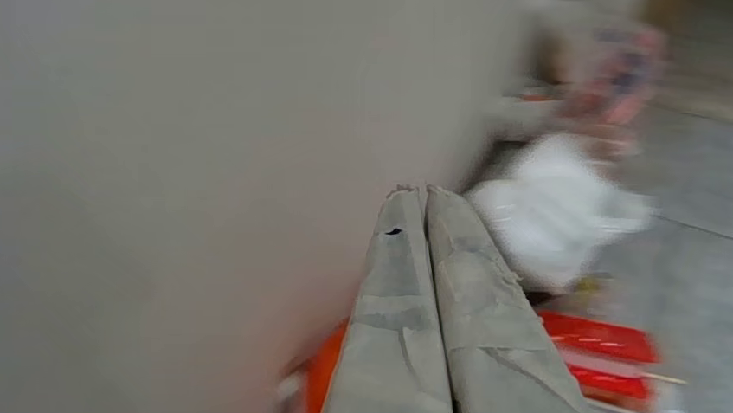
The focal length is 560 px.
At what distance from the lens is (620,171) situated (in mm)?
1136

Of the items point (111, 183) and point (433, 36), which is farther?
point (433, 36)

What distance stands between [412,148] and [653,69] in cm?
66.9

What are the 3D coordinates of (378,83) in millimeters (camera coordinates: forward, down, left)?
(575, -123, -12)

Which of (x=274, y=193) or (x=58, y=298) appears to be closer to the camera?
(x=58, y=298)

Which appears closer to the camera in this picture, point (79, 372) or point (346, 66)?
point (79, 372)

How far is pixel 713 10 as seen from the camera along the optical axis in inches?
63.09

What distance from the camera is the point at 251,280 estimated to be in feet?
1.52

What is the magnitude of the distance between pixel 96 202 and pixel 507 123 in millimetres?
901

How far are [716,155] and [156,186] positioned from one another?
3.901 ft

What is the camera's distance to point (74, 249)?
0.972ft

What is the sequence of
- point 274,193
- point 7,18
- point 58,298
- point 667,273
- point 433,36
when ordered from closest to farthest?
1. point 7,18
2. point 58,298
3. point 274,193
4. point 433,36
5. point 667,273

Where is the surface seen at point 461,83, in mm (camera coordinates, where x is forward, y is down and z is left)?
(832, -178, -139)

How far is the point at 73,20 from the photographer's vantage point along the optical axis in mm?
259

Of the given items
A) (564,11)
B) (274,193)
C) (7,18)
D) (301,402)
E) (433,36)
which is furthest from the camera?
(564,11)

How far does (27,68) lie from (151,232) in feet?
0.41

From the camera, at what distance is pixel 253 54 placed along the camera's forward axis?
0.38 meters

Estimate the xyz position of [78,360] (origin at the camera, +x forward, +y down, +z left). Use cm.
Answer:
(31.9, 8.8, 16.5)

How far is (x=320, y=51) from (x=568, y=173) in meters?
0.60

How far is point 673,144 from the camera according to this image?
1.19m

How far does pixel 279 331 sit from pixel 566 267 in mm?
466

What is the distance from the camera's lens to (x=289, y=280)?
52.5 centimetres

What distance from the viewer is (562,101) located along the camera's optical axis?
1.07 m
